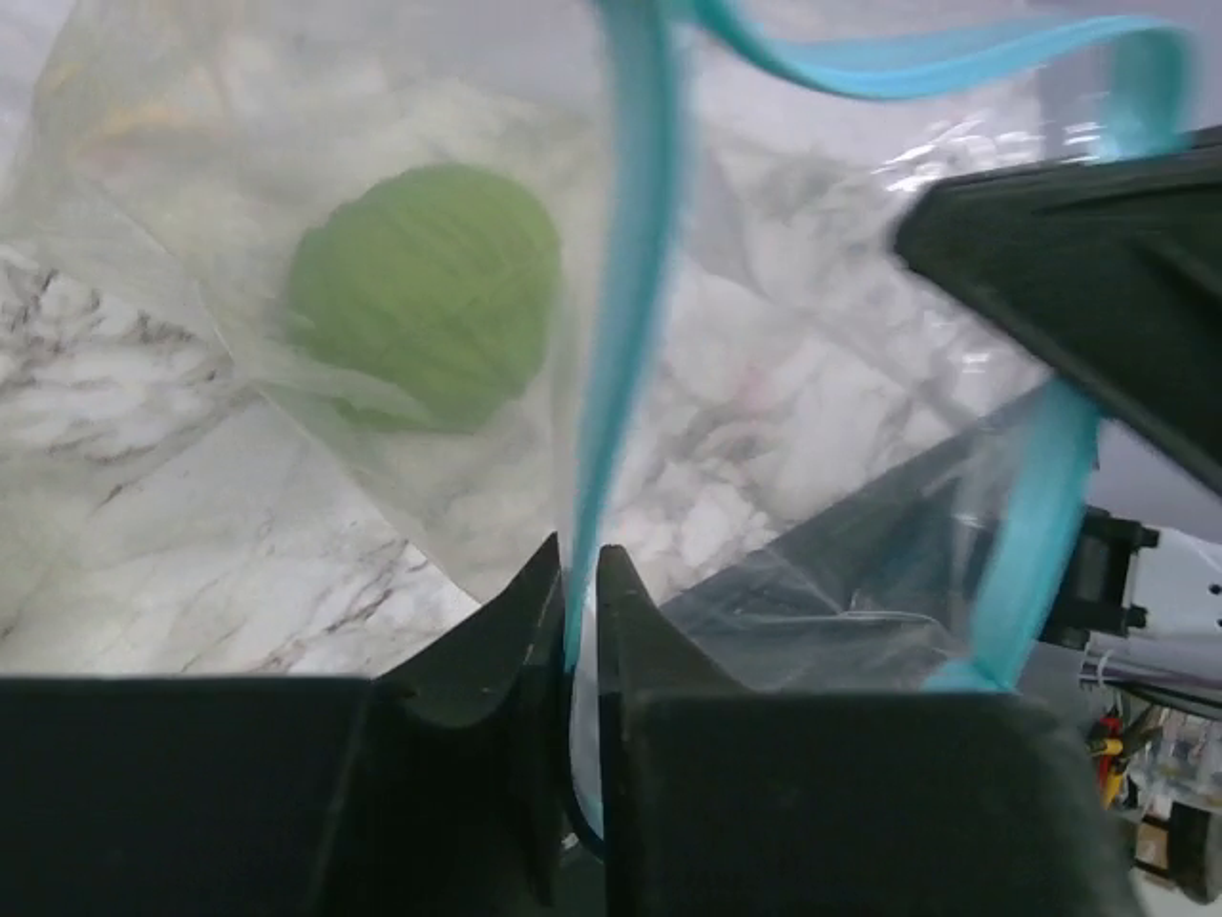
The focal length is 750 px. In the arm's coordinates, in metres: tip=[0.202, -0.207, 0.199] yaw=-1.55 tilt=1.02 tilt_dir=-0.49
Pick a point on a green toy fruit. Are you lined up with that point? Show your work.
Green toy fruit: pixel (422, 287)
Going straight down, the gripper lands at: (311, 504)
Gap right in the picture ≈ 0.044 m
Gap up in the picture ≈ 0.088 m
Picture right, in the arm's axes = (cos(yaw), sin(yaw)) = (cos(-1.55), sin(-1.55)) = (0.021, -1.000)
Picture up, in the arm's axes = (-sin(yaw), cos(yaw)) = (1.000, 0.021)
Move = gap right · picture right + gap up · picture up = 0.044 · (0.021, -1.000) + 0.088 · (1.000, 0.021) = (0.089, -0.042) m
Goal = tip + move = (0.202, -0.207) + (0.089, -0.042) = (0.291, -0.249) m
Distance to move = √(0.089² + (-0.042)²) = 0.098 m
Lined up (within 0.02 m)? 0.098 ≥ 0.02, so no
